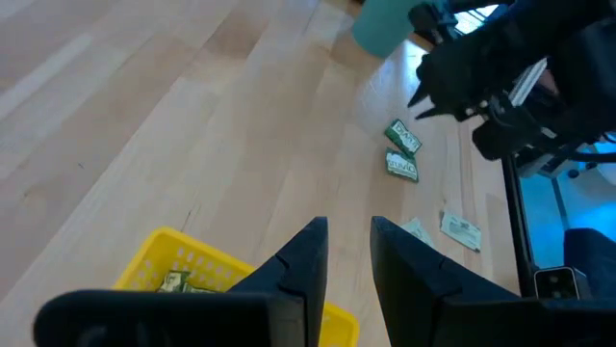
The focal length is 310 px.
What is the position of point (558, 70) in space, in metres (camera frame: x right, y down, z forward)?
(0.193, -0.083, 0.240)

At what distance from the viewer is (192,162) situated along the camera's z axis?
0.28 m

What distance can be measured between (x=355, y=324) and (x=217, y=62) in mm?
301

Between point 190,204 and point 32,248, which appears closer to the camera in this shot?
point 32,248

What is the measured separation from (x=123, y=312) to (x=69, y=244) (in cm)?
23.5

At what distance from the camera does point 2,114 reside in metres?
0.23

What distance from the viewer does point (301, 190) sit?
1.046 feet

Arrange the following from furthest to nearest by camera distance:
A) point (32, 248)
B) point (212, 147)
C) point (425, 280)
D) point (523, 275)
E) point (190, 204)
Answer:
point (523, 275), point (212, 147), point (190, 204), point (32, 248), point (425, 280)

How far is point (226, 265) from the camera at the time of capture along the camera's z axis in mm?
204

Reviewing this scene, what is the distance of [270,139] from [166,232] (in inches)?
6.52

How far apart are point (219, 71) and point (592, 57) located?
0.33 meters

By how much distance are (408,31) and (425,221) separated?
0.28 m

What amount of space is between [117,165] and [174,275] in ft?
0.35

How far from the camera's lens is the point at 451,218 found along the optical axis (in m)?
0.39

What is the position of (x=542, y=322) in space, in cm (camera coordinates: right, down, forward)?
(2.6, 1.6, 3.4)

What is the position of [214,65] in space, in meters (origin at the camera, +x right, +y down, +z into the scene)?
(-0.108, -0.125, 0.348)

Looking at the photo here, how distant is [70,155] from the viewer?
242mm

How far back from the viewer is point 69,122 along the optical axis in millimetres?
253

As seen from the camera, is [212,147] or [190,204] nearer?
[190,204]

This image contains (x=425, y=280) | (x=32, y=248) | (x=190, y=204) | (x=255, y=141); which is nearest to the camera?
(x=425, y=280)

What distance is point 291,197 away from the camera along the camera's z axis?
1.017 feet

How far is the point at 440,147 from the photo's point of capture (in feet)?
1.49

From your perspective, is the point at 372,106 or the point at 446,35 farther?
the point at 372,106
